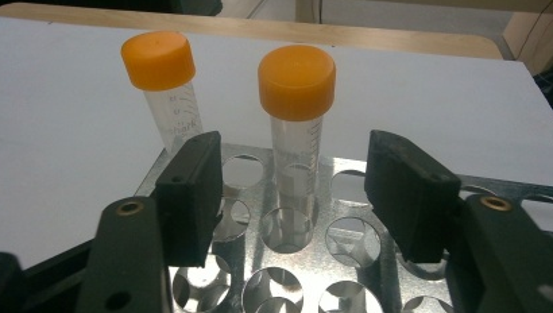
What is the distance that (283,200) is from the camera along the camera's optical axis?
11.3 centimetres

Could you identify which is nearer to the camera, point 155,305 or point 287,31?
point 155,305

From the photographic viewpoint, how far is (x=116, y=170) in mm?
223

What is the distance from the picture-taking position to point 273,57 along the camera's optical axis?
0.079 m

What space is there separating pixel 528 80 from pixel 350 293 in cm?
32.1

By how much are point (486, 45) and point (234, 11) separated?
2.062 meters

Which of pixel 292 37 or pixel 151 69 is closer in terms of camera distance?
pixel 151 69

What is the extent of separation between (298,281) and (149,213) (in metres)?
0.051

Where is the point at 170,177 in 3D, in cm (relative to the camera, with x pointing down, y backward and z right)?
(0.5, -7.3, -2.6)

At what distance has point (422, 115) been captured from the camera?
0.845ft

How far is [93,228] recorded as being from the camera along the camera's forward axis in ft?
0.623

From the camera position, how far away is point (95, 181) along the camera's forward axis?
21.7 centimetres

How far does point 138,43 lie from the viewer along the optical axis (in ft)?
0.295

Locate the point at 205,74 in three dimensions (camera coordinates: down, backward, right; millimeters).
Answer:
(-87, -311, -75)

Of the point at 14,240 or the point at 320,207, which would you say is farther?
the point at 14,240

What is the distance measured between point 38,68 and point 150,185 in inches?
13.34

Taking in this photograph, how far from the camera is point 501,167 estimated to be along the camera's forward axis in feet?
0.705

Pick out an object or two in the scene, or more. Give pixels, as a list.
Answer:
- clear tube (296, 139)
- shiny metal rack (364, 231)
